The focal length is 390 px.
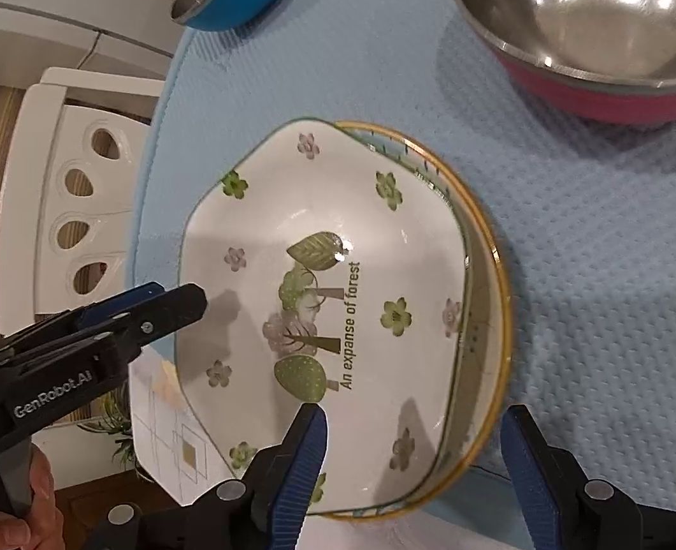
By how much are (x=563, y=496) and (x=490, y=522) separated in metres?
0.11

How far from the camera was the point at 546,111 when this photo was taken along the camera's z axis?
14.4cm

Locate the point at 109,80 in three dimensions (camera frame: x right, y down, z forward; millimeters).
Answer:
(-305, -254, 399)

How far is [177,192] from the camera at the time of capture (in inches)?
12.80

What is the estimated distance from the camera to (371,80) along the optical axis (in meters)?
0.20

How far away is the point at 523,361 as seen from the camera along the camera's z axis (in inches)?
5.73

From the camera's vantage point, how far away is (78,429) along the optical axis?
1377 millimetres

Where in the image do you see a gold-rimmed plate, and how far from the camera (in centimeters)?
[487, 321], 13.5 centimeters

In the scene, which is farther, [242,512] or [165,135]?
[165,135]

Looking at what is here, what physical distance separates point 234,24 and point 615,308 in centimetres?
32.9

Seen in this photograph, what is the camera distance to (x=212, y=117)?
300 millimetres

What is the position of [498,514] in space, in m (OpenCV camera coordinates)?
(0.072, 0.113, 0.148)

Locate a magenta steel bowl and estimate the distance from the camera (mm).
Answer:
(608, 2), 121 mm

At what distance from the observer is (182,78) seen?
345 mm

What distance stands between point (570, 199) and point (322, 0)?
0.23m

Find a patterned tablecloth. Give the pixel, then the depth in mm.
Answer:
(174, 436), 339 mm

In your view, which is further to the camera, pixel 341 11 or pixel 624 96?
pixel 341 11

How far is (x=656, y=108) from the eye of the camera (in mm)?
85

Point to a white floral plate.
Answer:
(328, 308)

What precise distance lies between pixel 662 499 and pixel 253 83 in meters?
0.35

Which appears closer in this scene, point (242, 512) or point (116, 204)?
point (242, 512)
